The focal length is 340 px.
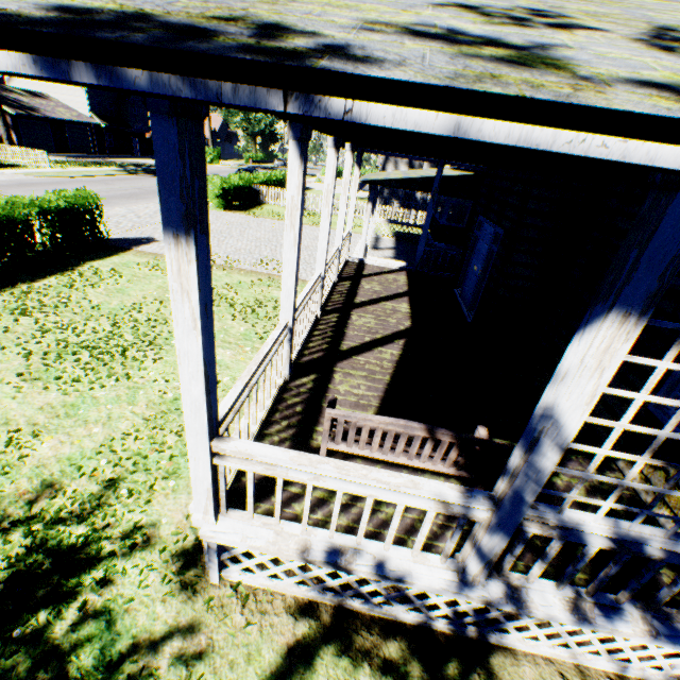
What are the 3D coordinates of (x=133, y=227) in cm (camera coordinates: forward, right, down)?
(1569, -954, -517)

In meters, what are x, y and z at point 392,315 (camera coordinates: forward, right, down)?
(8.32, 1.29, -0.61)

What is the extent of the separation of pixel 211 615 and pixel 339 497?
6.72ft

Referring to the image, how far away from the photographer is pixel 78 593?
3488 millimetres

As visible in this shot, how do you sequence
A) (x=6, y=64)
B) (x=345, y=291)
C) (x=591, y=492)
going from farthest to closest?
(x=345, y=291)
(x=591, y=492)
(x=6, y=64)

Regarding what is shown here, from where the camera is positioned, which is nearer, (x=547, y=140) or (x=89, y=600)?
(x=547, y=140)

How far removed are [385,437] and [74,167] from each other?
39652 mm

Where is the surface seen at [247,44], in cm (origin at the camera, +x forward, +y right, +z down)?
(114, -31, -99)

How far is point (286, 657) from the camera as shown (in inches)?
129

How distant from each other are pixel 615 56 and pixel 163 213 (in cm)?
228

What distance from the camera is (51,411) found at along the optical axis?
554 cm

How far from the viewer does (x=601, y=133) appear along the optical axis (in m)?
1.05

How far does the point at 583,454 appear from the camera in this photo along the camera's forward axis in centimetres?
486

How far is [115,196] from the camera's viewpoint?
21.5m

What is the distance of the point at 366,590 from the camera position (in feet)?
11.5

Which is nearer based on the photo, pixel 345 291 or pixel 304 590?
pixel 304 590

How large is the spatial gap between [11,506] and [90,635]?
205cm

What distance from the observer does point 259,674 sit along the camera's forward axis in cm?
314

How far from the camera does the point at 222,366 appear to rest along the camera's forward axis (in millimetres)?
7254

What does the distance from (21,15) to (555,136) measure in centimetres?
185

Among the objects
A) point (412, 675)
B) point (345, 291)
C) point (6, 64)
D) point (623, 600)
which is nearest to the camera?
point (6, 64)

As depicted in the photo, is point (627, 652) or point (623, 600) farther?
point (627, 652)

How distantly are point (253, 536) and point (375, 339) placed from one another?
4.60 meters
